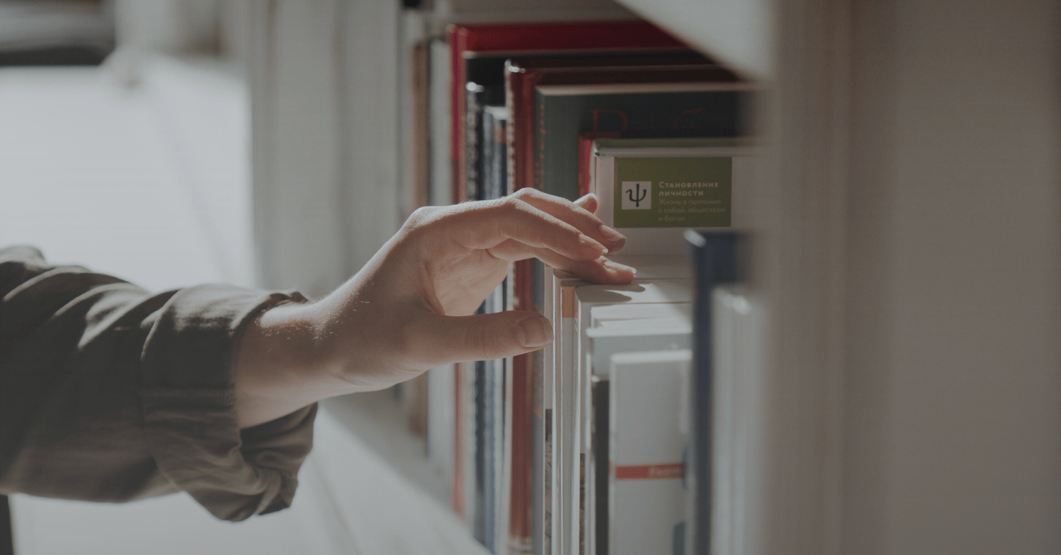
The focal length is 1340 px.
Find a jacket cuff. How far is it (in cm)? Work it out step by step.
Location: (211, 406)
Endpoints: (182, 290), (247, 515)
Size in the image = sqrt((247 - 182)^2 + (515 - 290)^2) = 234 px
True size ≈ 11.5 cm
Depth = focal length * true size / size in the image = 1340 * 11.5 / 234 = 65.9 cm
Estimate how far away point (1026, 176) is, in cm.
36.2
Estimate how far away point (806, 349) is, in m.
0.37
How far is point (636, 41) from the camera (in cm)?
71.4
